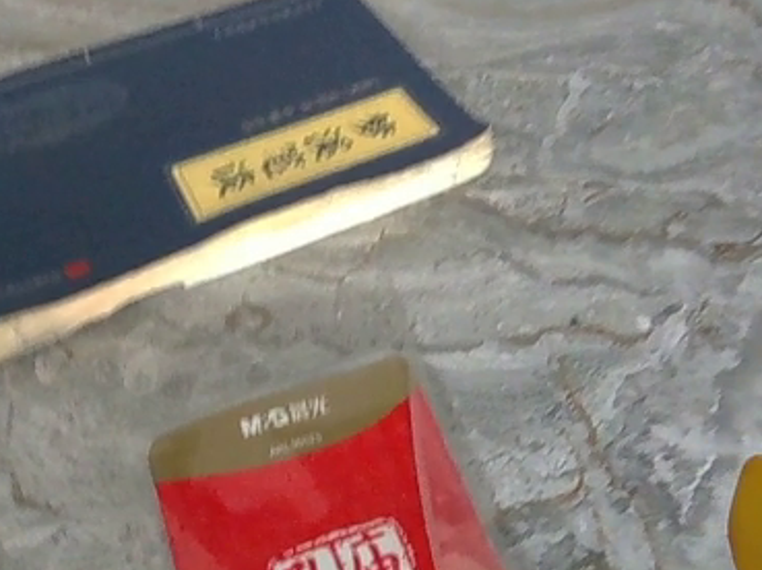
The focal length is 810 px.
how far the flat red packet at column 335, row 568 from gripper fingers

11.9 cm, roughly.

